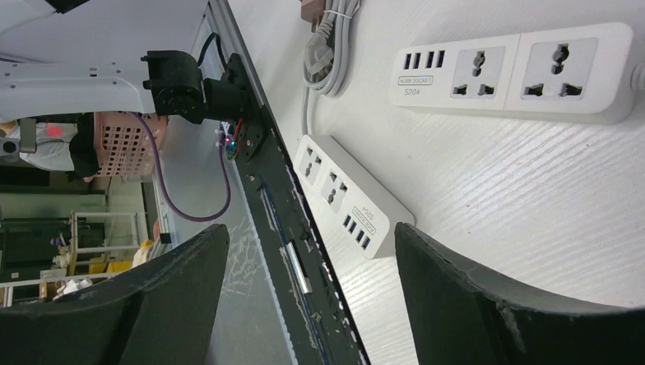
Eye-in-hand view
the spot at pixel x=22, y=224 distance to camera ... 416.4 cm
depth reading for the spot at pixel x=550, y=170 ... 23.5 cm
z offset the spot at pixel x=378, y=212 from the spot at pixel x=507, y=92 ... 7.6 cm
